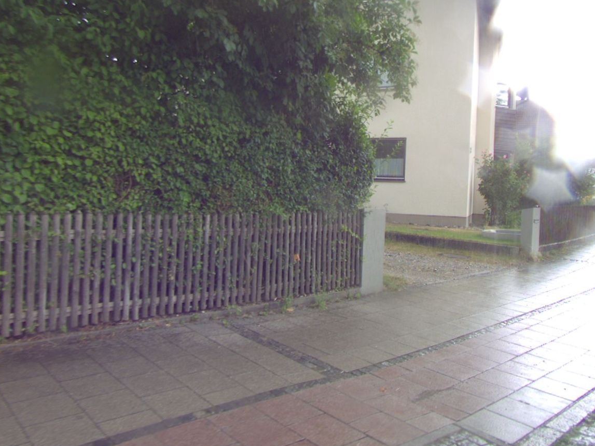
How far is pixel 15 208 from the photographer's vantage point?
408 centimetres

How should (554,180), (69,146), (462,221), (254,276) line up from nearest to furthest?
(69,146) → (254,276) → (462,221) → (554,180)

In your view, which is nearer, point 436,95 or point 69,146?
point 69,146

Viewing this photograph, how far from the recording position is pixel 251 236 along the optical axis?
5.77 metres

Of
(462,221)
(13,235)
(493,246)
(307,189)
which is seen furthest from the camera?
(462,221)

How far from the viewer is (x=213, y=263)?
5407 millimetres

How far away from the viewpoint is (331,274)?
6671 mm

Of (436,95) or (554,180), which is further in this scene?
(554,180)

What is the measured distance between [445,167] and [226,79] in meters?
12.4

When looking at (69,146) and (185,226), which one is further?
(185,226)

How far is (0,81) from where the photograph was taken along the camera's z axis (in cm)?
401

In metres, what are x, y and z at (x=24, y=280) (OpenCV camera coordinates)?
(-2.23, 0.45, 4.11)

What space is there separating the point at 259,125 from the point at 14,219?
272 cm

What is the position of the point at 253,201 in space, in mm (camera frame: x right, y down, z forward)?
(-512, -233, 5907)

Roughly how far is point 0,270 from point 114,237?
37.9 inches

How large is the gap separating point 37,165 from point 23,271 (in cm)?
86

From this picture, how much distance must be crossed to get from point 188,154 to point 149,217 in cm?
79

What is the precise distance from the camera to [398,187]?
56.3ft

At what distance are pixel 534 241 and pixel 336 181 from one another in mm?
6854

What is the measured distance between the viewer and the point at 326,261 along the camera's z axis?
21.8 feet

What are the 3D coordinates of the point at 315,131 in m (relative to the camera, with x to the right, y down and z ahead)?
(0.22, -1.14, 6.65)

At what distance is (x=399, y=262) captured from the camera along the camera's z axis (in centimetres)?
1024

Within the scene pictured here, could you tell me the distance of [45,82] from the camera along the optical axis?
426 cm
